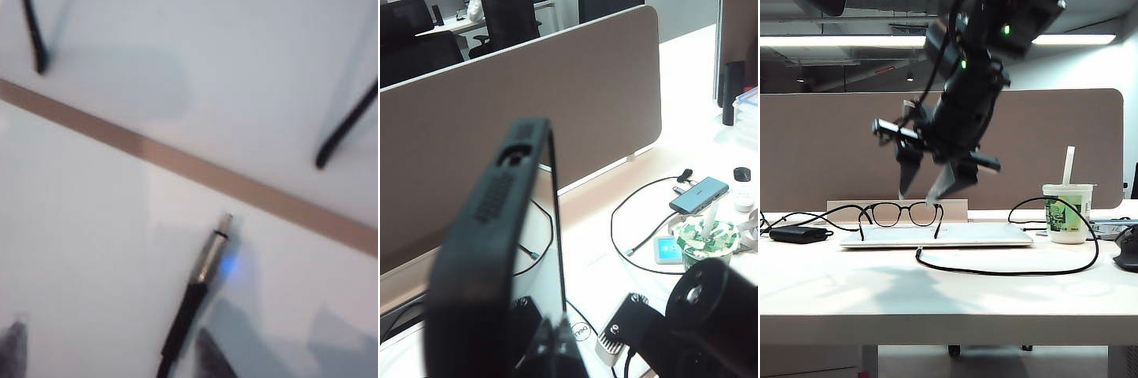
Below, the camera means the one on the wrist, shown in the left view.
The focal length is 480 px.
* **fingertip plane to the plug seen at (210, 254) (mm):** 66
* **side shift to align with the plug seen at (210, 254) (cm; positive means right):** 3
